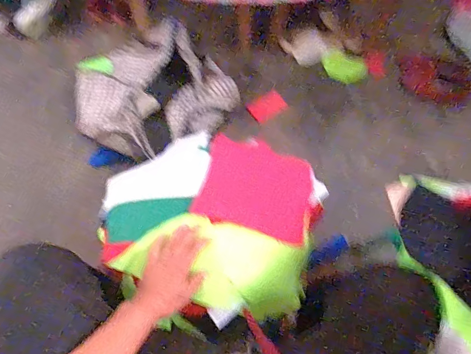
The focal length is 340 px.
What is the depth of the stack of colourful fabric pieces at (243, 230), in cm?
64.4
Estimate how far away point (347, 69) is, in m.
1.28
